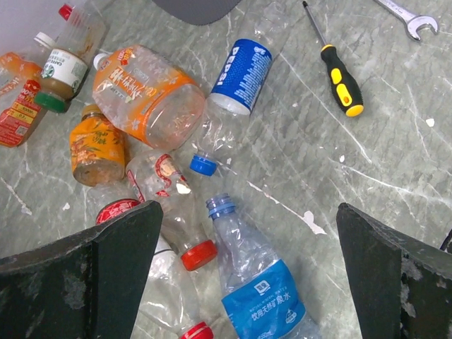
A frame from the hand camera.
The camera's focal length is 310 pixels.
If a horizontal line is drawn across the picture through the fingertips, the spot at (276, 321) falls below it.
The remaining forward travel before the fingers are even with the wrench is 30.6 centimetres.
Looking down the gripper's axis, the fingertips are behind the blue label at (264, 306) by 0.5 centimetres.
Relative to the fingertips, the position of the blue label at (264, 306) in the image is lower.
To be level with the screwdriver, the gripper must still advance 22.3 centimetres.
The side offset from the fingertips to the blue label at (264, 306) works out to 1.0 centimetres to the right.
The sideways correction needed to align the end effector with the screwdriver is 10.1 centimetres to the right.
